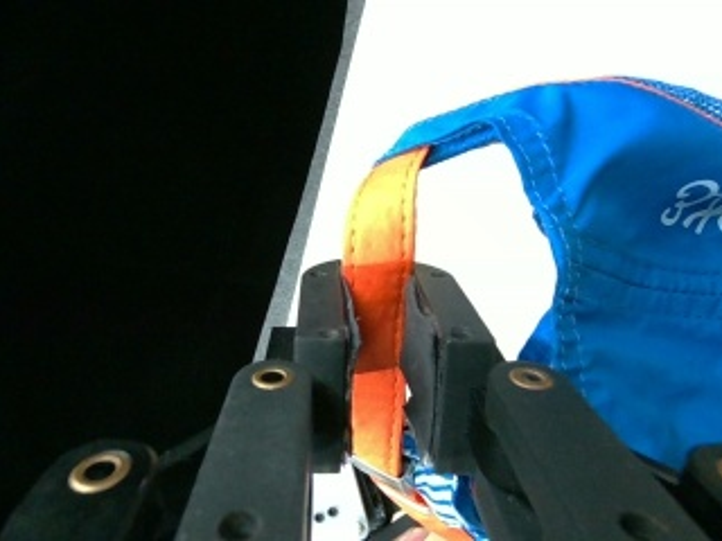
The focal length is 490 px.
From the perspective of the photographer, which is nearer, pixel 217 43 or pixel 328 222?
pixel 328 222

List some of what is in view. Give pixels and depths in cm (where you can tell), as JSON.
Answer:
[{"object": "blue crown", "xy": [666, 280]}, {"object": "orange strap", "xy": [377, 222], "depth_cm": 10.7}]

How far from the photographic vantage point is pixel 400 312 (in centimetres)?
11.4

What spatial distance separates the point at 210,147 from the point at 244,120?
0.119m

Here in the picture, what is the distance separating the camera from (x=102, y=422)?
1193 millimetres

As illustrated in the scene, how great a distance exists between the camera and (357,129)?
0.592 meters

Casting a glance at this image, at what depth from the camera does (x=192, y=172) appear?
1.223 m

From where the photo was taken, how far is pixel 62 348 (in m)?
1.099

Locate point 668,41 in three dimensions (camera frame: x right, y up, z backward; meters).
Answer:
(0.220, 0.164, -0.363)

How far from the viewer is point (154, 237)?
1.199 metres

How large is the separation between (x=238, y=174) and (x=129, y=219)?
11.97 inches

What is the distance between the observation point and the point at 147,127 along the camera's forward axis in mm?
1137

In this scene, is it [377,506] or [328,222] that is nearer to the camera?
[377,506]

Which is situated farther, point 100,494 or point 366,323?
point 366,323

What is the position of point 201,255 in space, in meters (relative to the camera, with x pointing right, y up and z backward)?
(-0.426, 0.039, -1.286)

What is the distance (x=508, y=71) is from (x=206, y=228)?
0.989 metres

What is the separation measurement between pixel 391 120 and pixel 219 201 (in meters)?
0.838

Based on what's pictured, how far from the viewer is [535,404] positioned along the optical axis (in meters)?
0.067
